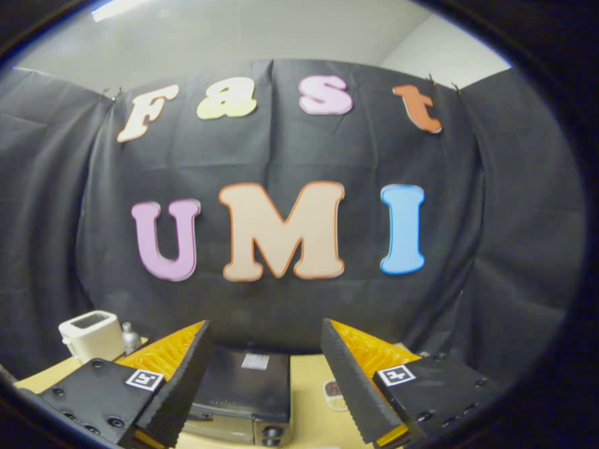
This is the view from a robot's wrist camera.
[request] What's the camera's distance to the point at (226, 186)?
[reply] 628 millimetres or so.
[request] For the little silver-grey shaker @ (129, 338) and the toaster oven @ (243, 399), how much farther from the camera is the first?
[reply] Something like 159 millimetres.
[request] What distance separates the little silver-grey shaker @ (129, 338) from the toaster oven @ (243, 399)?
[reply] The distance is about 409 millimetres.
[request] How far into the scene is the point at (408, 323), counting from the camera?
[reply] Somewhere near 650 millimetres.
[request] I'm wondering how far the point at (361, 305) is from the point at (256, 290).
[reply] My estimate is 334 millimetres.
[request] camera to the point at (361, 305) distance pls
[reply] The point at (361, 305) sits about 639 millimetres away.
